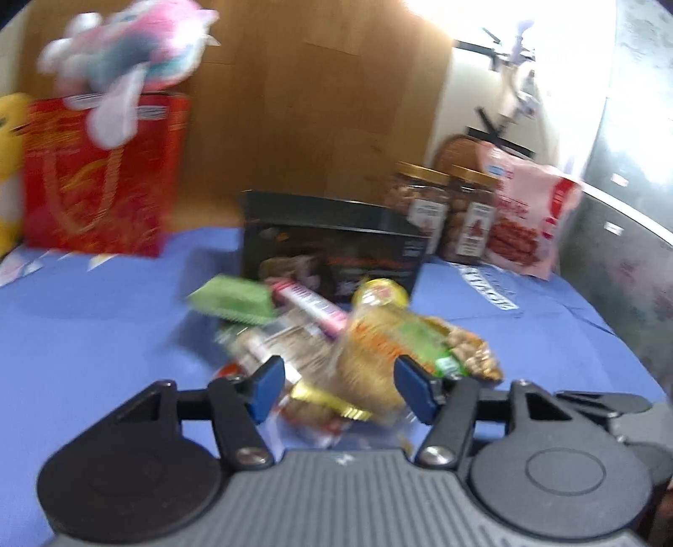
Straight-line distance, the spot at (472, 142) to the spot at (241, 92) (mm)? 422 millimetres
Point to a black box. (332, 244)
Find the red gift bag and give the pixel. (100, 177)
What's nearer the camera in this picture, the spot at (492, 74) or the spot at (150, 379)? the spot at (150, 379)
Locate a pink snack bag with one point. (530, 222)
